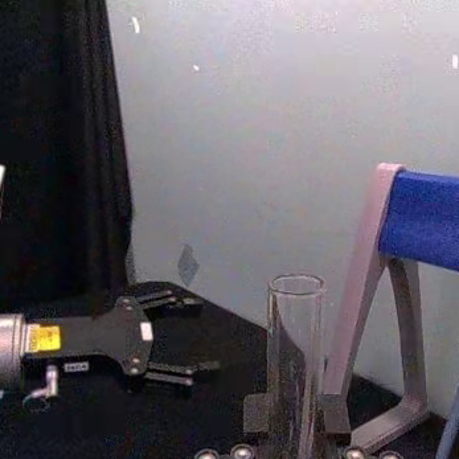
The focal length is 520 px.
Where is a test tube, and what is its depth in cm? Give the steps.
Location: (295, 296)
Edges: (269, 394), (318, 395)
Apparent size = sqrt((318 - 269)^2 + (395 - 394)^2) = 49 px
Real size ≈ 1.3 cm
Distance from the camera = focal length * real size / apparent size = 520 * 1.3 / 49 = 13.8 cm
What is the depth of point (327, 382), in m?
0.45
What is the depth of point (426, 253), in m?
0.40
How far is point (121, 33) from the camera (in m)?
0.95
